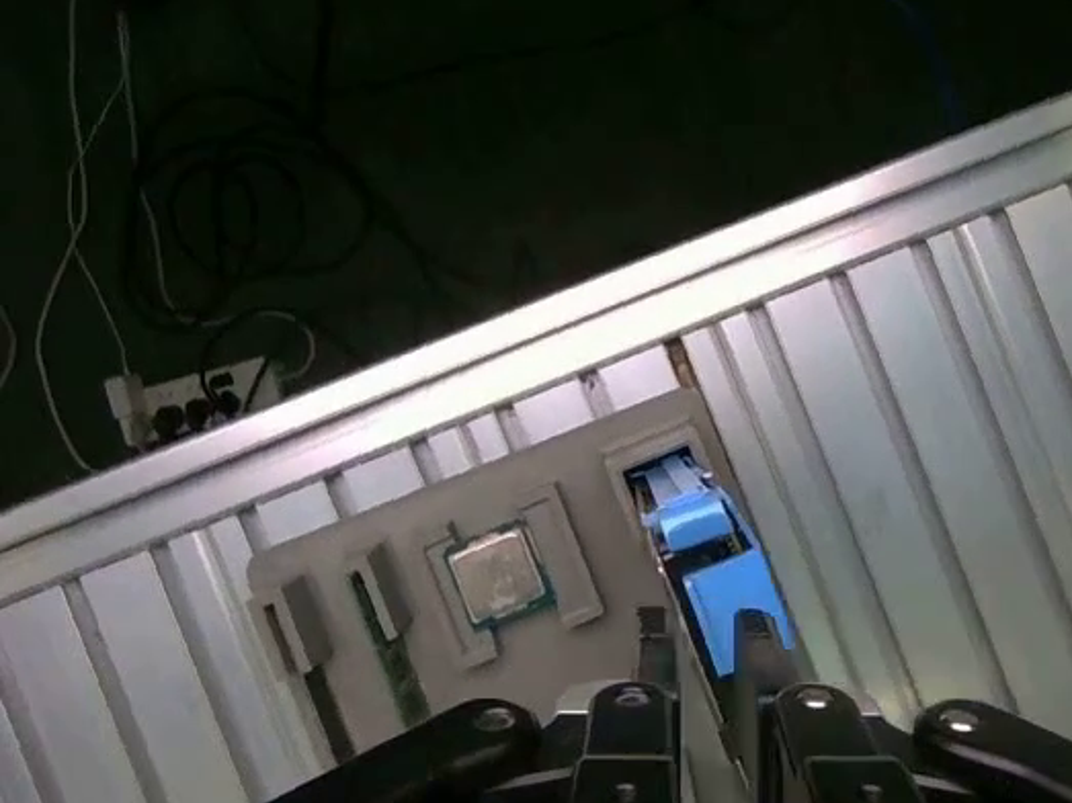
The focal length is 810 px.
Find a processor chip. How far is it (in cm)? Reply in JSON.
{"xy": [495, 568], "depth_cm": 33.2}
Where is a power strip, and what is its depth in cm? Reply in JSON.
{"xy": [167, 412], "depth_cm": 113.4}
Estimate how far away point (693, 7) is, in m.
1.189
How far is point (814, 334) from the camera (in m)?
0.361
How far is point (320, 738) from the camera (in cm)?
32.8
